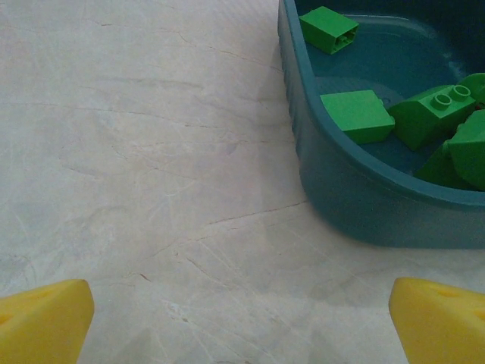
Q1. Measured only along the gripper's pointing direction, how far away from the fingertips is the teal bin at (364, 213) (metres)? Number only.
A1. 0.036

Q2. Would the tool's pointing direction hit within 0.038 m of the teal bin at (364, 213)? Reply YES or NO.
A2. NO

